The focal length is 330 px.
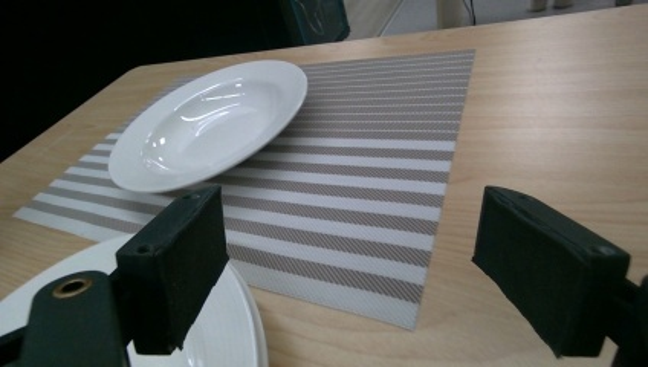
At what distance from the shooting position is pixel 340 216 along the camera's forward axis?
0.239 meters

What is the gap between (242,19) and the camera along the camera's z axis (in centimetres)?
139.7

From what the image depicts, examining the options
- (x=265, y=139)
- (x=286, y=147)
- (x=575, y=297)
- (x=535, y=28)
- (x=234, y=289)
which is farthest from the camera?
(x=535, y=28)

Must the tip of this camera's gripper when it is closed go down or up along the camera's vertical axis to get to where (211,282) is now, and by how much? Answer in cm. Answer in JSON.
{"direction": "down", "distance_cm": 1.9}

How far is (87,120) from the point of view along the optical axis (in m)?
0.526

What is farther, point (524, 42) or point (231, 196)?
point (524, 42)

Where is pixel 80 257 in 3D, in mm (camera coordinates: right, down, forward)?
(-155, 48, 210)

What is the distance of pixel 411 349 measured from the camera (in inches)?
6.52

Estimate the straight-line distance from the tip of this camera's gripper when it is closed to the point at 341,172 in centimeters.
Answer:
16.0

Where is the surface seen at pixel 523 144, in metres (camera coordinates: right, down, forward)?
(0.144, -0.028, 0.238)

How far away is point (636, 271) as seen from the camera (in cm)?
16.1

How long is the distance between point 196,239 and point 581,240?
82 millimetres

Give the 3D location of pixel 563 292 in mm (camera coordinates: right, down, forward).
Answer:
(48, 22, 66)

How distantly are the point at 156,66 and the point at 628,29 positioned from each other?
26.77 inches

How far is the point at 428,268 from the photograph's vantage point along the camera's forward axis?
19.3cm

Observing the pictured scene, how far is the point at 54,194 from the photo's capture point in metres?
0.382

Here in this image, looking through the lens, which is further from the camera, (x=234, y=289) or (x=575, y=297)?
(x=234, y=289)

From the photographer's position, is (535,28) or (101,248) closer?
(101,248)

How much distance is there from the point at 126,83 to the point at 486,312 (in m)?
0.671

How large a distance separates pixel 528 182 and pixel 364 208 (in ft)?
0.353

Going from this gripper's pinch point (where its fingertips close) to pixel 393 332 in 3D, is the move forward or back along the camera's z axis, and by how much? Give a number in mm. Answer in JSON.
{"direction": "forward", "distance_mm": 61}

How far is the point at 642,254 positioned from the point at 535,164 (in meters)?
0.077

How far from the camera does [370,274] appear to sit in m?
0.200

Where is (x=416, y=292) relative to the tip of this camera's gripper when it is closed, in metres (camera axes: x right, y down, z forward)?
(0.043, 0.054, 0.072)

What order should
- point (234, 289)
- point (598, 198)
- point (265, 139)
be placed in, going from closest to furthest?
point (234, 289)
point (598, 198)
point (265, 139)

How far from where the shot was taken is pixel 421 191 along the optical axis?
234 millimetres

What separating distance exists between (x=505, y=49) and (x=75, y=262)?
405mm
